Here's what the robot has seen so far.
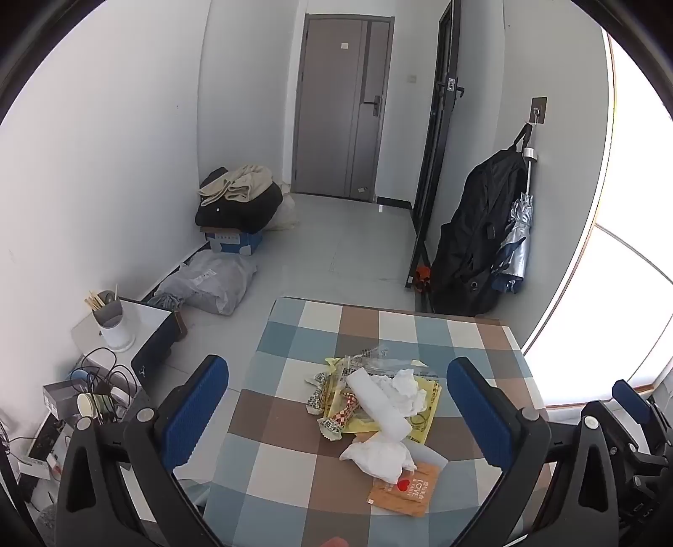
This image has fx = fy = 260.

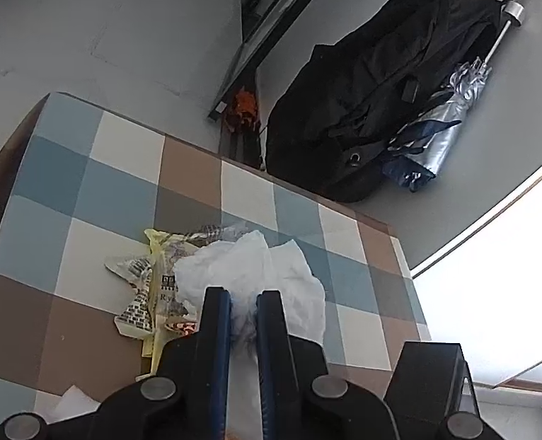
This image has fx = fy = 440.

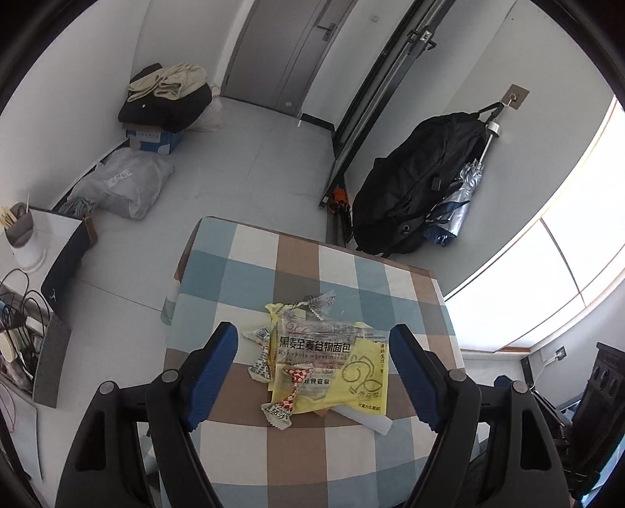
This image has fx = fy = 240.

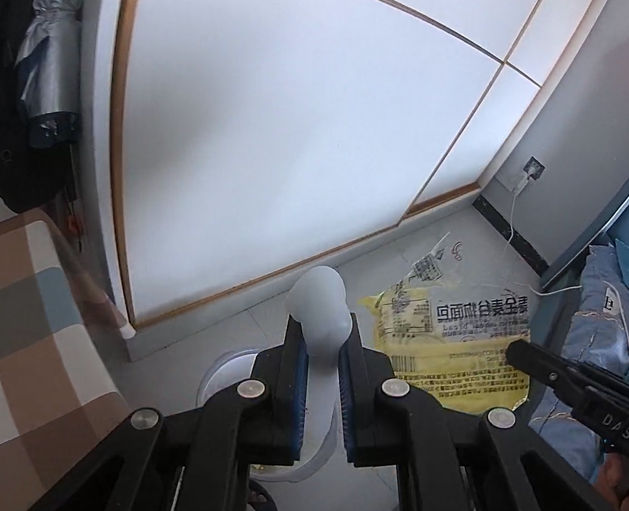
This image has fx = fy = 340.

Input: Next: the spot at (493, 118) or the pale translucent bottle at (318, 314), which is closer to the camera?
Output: pale translucent bottle at (318, 314)
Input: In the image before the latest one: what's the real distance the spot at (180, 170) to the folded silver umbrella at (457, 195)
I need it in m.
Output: 1.126
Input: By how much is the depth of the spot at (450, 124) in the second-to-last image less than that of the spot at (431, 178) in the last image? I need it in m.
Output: 0.464
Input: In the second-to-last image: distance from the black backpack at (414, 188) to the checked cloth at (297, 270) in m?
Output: 0.357
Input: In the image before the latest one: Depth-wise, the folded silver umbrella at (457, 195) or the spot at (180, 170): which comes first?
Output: folded silver umbrella at (457, 195)
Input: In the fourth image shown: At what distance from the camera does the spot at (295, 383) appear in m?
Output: 0.084
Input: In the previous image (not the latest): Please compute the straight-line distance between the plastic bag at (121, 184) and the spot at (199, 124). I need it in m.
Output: 0.797
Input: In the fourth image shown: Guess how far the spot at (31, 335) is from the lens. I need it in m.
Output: 0.202
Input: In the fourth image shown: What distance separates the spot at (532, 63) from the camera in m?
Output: 0.784
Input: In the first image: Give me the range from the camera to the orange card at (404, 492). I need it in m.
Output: 0.195
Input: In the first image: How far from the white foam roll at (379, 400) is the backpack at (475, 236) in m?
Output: 0.457
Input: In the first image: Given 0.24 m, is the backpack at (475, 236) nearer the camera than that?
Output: nope
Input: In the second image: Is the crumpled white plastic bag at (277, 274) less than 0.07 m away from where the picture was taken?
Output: nope
